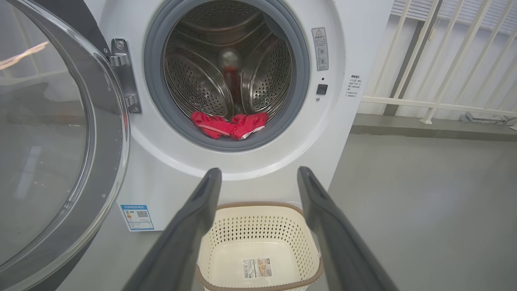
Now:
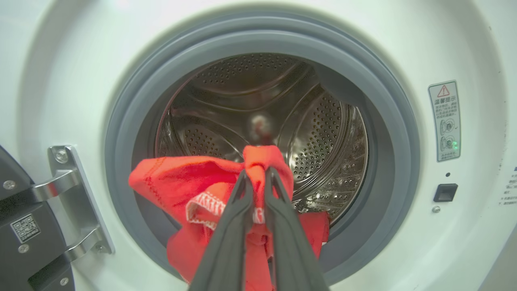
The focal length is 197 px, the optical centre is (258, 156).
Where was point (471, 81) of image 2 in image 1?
[330, 28]
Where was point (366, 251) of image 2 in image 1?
[284, 121]
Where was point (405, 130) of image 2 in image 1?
[301, 50]
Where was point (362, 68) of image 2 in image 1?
[281, 15]
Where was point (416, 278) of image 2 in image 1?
[309, 140]
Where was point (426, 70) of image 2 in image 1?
[310, 20]
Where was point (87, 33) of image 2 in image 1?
out of view
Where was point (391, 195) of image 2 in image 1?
[295, 87]
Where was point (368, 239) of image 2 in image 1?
[285, 114]
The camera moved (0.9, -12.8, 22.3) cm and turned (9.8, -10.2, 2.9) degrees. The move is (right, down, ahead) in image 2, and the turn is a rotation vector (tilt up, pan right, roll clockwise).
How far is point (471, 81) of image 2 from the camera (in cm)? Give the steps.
In image 1: (330, 28)
Lens distortion: too large to triangulate
Depth by eye ≈ 16.3 cm
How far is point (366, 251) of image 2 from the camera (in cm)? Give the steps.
In image 1: (284, 121)
Lens distortion: small
With the camera's turn undone = (284, 121) rotated by (-9.8, 10.2, -2.9) degrees = (319, 152)
Disparity in y = 152 − 251 = -99 px
Pixels from centre = 152 − 156 = -4 px
Depth = (focal length × move down − pixels from centre × move ahead) ÷ disparity = (197 × (-12.8) − (-4) × 22.3) ÷ (-99) = (-2521.6 − (-89.2)) ÷ (-99) = -2432.4 ÷ (-99) = 24.6 cm
